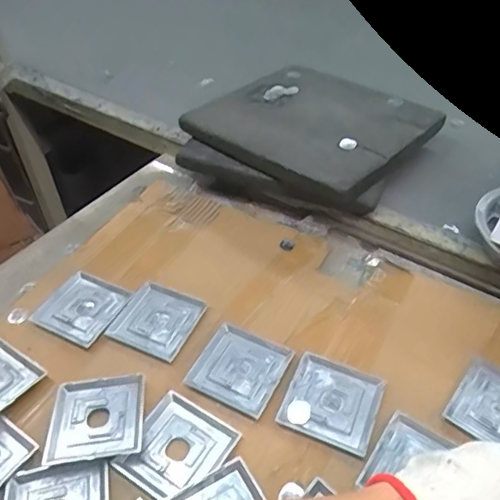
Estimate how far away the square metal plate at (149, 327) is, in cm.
59.7
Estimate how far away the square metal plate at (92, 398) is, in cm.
50.7
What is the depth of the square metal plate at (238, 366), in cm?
54.5
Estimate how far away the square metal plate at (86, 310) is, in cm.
61.8
